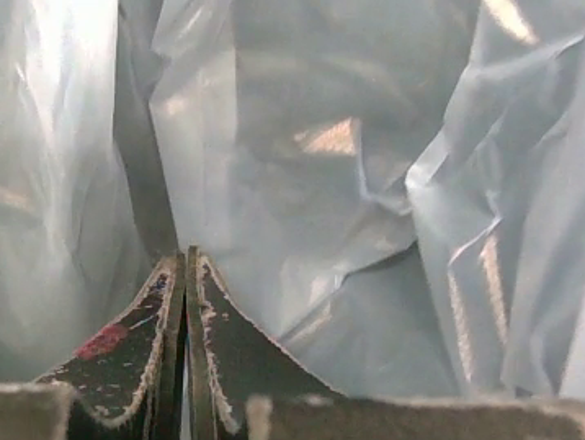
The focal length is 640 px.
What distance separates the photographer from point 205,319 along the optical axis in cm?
10.3

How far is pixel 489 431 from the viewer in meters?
0.035

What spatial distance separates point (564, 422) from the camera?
1.42 inches

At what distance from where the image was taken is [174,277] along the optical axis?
0.125m

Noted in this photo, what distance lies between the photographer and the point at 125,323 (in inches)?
3.92
